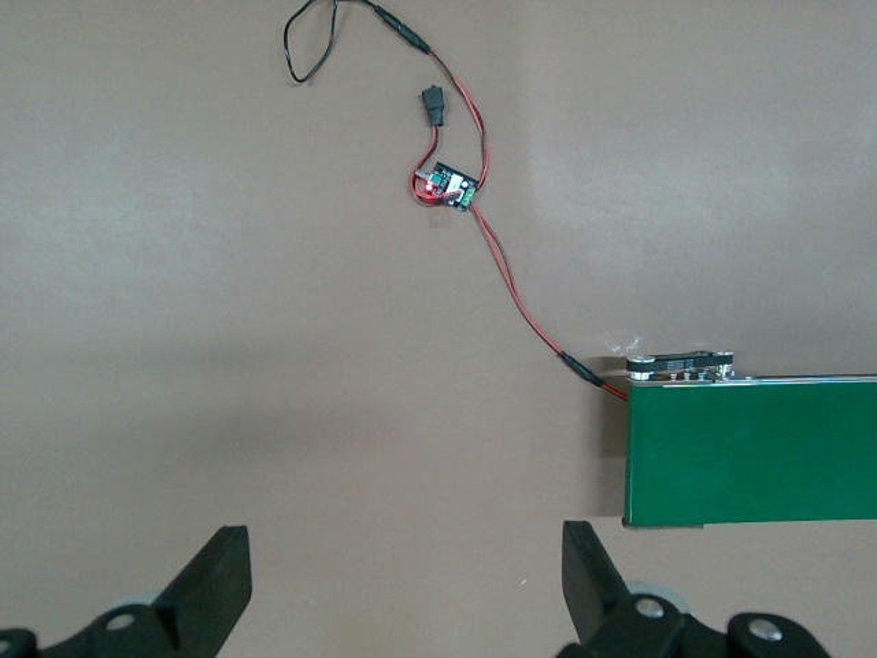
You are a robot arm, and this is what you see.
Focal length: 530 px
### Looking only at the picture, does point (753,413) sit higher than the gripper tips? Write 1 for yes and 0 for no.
1

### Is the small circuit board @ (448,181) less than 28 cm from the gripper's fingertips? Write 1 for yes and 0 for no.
0

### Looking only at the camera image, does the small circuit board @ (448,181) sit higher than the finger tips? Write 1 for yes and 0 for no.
1

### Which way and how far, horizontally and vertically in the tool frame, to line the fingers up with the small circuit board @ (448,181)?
right by 1.6 cm and up by 18.7 cm

